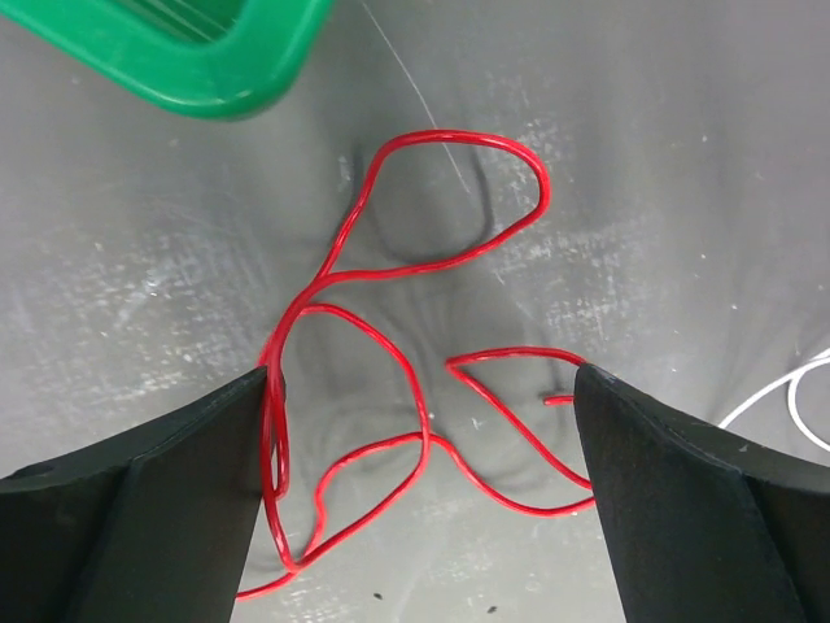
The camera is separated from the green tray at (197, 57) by 8.4 cm.
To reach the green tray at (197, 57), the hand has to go left.
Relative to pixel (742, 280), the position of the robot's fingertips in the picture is lower.
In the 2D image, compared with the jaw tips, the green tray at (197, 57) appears higher.
